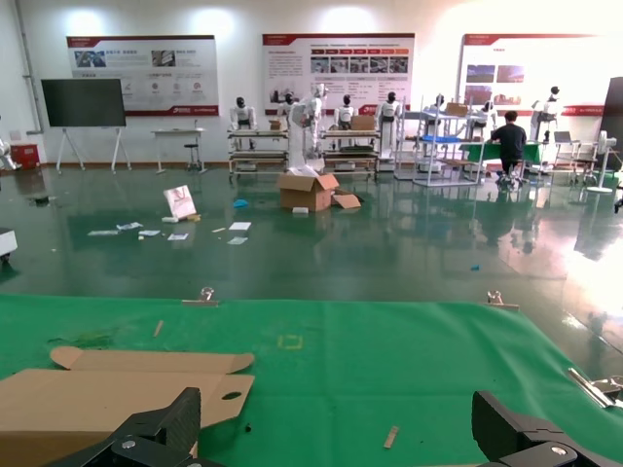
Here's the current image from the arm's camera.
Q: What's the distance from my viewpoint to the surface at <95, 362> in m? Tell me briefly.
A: 0.57 m from the camera.
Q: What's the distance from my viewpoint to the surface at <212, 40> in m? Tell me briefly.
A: 5.86 m from the camera.
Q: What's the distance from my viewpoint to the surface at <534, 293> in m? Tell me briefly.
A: 2.67 m from the camera.
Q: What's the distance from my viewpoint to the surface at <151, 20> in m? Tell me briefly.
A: 5.79 m from the camera.
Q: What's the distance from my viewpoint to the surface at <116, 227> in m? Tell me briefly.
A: 4.00 m from the camera.
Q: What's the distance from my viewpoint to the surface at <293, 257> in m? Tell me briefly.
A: 3.39 m from the camera.
